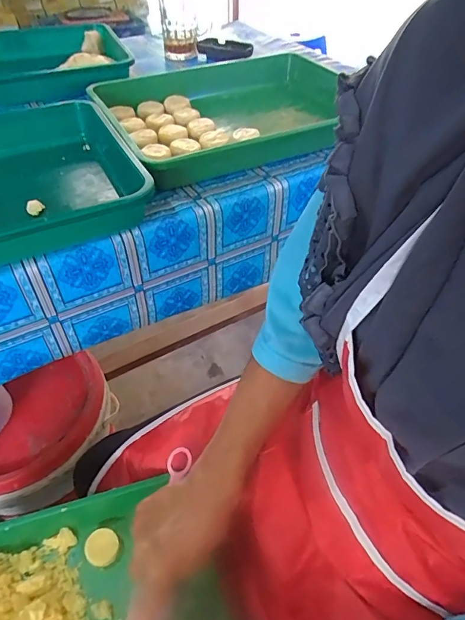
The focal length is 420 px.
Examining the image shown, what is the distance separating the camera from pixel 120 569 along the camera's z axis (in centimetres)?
47.2

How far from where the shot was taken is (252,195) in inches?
19.10

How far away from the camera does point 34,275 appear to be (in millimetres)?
398

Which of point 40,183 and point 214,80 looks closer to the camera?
point 40,183

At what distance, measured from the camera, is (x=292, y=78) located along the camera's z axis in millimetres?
669

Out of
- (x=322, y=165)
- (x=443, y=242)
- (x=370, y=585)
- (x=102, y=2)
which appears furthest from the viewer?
(x=102, y=2)

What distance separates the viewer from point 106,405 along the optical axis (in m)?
0.75

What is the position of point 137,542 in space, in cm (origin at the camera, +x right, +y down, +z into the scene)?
(-8.6, 21.2, 38.4)

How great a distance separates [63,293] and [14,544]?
30.0 centimetres

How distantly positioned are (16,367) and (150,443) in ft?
0.61

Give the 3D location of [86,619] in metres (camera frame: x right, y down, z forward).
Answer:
(-0.155, 0.327, 0.444)

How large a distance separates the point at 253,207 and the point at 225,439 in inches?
10.29

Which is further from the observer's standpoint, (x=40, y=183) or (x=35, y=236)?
(x=40, y=183)

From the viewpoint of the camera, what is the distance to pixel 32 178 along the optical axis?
505 mm

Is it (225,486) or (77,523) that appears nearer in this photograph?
(225,486)

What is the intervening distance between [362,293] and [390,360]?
0.145ft

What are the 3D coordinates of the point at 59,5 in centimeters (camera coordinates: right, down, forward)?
(-56.3, -99.3, 137.0)

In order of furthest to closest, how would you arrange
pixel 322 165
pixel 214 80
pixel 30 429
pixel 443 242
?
pixel 30 429, pixel 214 80, pixel 322 165, pixel 443 242

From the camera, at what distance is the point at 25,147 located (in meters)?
0.54

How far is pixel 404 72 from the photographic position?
225 millimetres

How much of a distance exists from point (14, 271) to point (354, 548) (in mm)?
388

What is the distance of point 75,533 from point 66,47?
905 mm

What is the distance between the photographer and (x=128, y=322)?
0.50m
